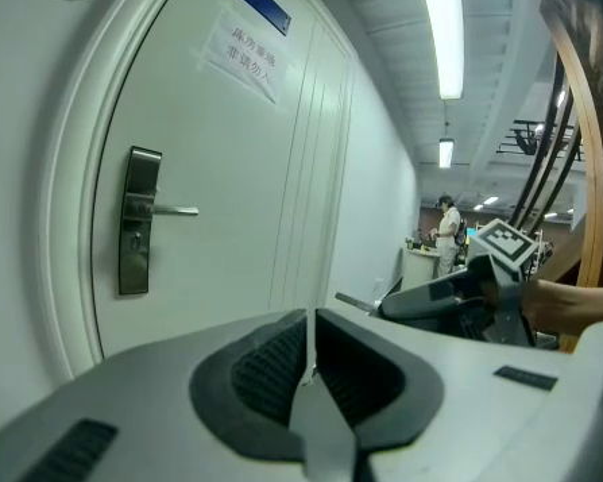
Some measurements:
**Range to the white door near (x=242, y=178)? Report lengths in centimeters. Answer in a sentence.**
The white door near (x=242, y=178) appears at a camera distance of 58.2 cm.

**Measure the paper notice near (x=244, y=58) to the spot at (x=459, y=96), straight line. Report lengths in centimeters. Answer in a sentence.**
A straight line from the paper notice near (x=244, y=58) to the spot at (x=459, y=96) would be 178.3 cm long.

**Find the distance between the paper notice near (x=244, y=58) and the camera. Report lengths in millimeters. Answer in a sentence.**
From where the picture was taken, the paper notice near (x=244, y=58) is about 460 mm away.

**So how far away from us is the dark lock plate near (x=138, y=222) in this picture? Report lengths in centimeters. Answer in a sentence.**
The estimated depth of the dark lock plate near (x=138, y=222) from the camera is 37.9 cm.

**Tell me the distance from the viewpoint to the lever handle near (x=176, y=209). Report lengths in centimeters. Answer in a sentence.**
The range from the camera to the lever handle near (x=176, y=209) is 45.0 cm.

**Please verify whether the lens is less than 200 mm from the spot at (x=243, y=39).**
No

